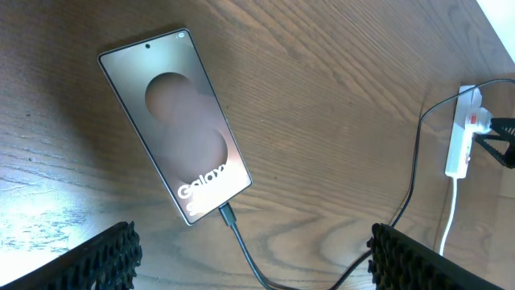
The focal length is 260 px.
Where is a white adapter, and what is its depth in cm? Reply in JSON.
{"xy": [472, 116], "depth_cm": 54.7}
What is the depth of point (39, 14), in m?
0.179
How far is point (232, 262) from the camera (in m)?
0.283
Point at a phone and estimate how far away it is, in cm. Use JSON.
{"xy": [153, 68], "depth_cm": 21.6}
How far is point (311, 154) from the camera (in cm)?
33.7
